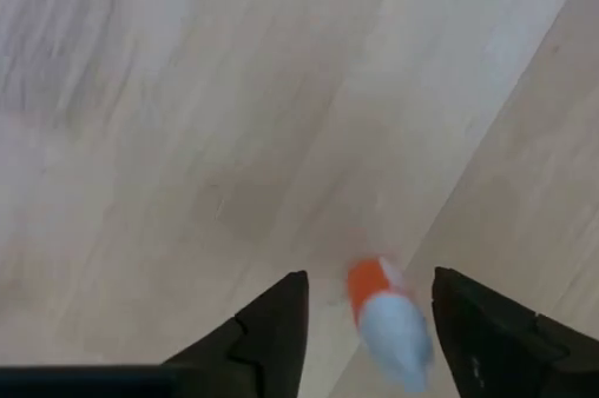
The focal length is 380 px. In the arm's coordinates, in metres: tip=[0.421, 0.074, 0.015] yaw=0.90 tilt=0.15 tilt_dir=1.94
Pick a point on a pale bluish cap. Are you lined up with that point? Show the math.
Pale bluish cap: pixel (386, 322)
Spot straight below the gripper: (361, 264)
Gap right in the image ≈ 0.004 m
Gap up in the image ≈ -0.008 m
Image right, in the arm's axes = (cos(yaw), sin(yaw)) = (cos(0.90), sin(0.90)) = (0.622, 0.783)
Image up, in the arm's axes = (-sin(yaw), cos(yaw)) = (-0.783, 0.622)
Move = gap right * image right + gap up * image up = 0.004 * (0.622, 0.783) + (-0.008) * (-0.783, 0.622) = (0.009, -0.002) m
Target = tip + move = (0.421, 0.074) + (0.009, -0.002) = (0.430, 0.072) m
Distance to move = sqrt(0.009^2 + (-0.002)^2) = 0.009 m
Lined up (within 0.02 m)? 0.009 < 0.02, so yes
